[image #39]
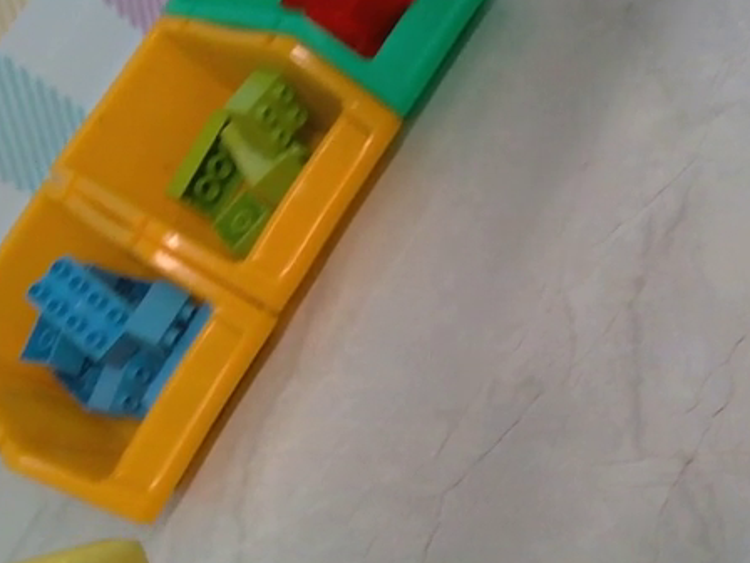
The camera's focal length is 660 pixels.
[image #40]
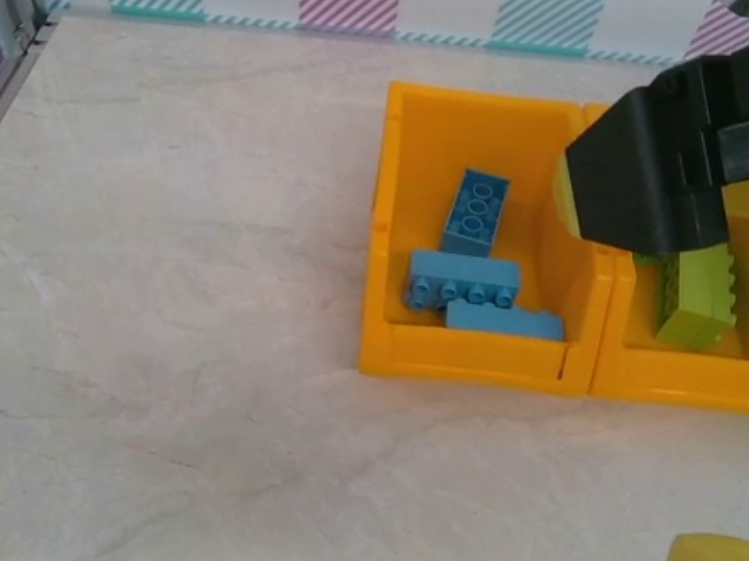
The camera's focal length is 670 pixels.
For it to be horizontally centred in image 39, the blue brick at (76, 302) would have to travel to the right.
